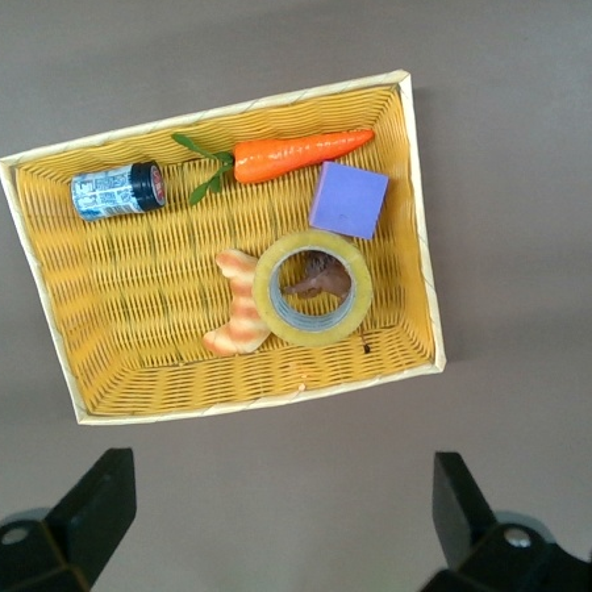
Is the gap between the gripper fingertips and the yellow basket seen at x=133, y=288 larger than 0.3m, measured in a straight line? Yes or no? yes
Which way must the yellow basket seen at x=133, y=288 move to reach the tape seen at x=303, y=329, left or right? right
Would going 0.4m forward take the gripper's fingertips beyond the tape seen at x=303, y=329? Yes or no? yes
